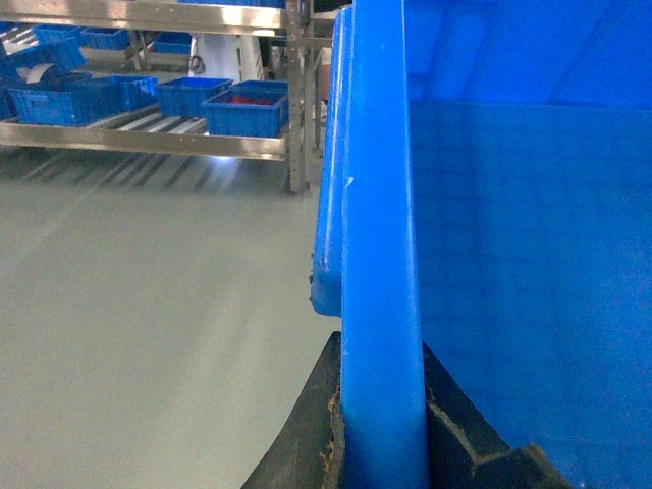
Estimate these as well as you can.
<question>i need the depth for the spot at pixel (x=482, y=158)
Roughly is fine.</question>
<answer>Around 11 in.</answer>
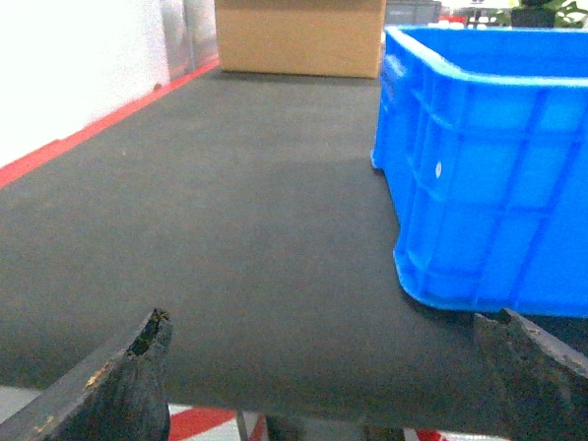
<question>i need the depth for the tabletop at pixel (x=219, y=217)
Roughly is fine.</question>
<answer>Around 17 in.</answer>
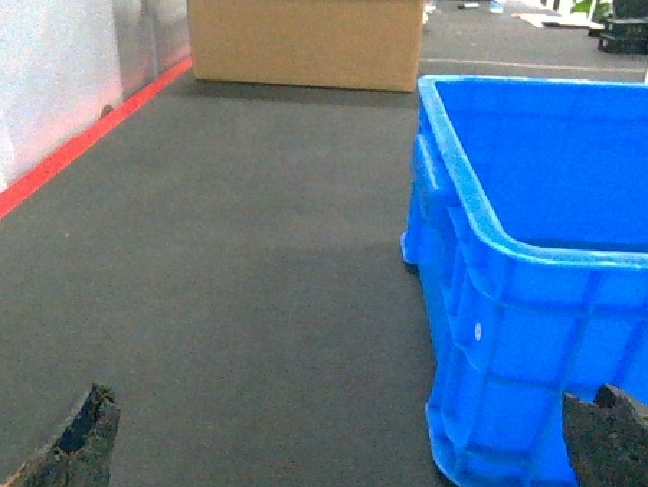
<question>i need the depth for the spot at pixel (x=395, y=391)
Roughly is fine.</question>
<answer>Around 16 in.</answer>
